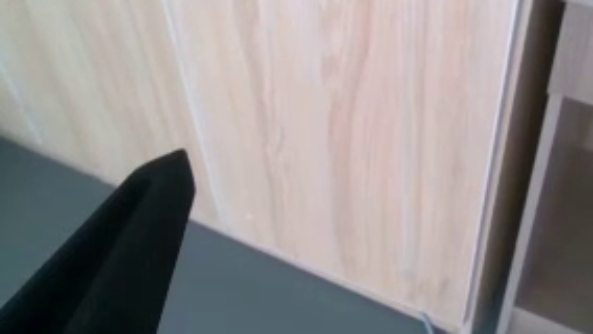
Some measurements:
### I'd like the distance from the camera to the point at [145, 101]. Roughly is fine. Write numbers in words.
one thousand fifty-eight millimetres

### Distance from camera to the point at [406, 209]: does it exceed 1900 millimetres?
no

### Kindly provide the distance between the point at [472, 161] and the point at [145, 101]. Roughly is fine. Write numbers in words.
five hundred six millimetres

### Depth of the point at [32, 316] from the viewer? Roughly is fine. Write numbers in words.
ninety-four millimetres

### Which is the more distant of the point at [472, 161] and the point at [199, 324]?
the point at [199, 324]

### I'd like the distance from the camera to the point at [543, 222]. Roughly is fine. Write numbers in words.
nine hundred ninety-eight millimetres

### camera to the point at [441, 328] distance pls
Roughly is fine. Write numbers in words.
one thousand one hundred twenty-eight millimetres

